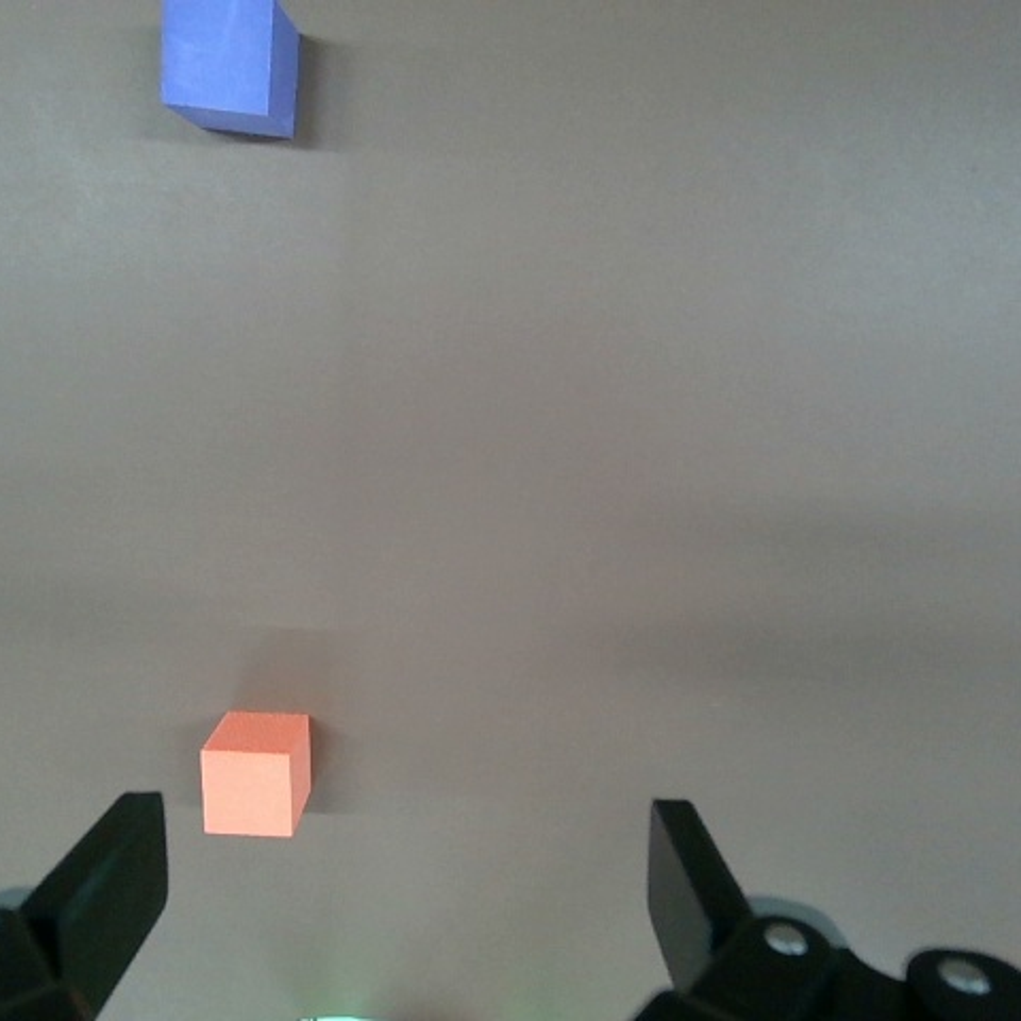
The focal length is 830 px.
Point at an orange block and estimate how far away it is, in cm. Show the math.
Position in the image: (256, 773)
Edges: (256, 711), (256, 837)
Size in the image = 837 − 711 = 126 px
Actual size ≈ 8.5 cm
Distance from the camera = focal length × actual size / size in the image = 830 × 8.5 / 126 = 56.0 cm
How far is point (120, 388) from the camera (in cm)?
54.5
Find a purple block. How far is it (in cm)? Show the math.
Position in the image: (228, 60)
Edges: (160, 70), (298, 70)
Size in the image = 298 − 160 = 138 px
Actual size ≈ 8.0 cm
Distance from the camera = focal length × actual size / size in the image = 830 × 8.0 / 138 = 48.1 cm
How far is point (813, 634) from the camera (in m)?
0.577
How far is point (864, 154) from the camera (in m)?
0.505
